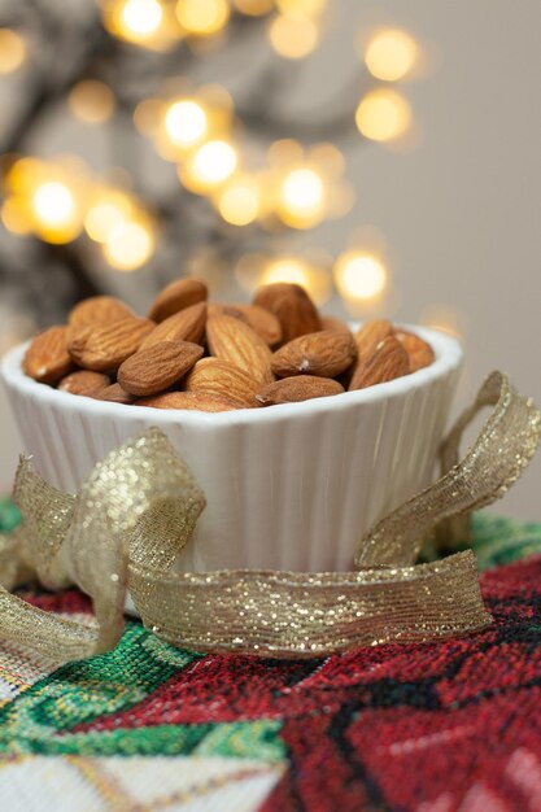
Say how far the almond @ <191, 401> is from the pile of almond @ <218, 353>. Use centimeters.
2.4 cm.

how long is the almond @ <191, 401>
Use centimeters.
2.4 cm.

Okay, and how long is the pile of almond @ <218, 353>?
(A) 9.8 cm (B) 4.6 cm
(A) 9.8 cm

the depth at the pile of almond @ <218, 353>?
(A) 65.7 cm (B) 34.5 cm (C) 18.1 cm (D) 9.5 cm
(B) 34.5 cm

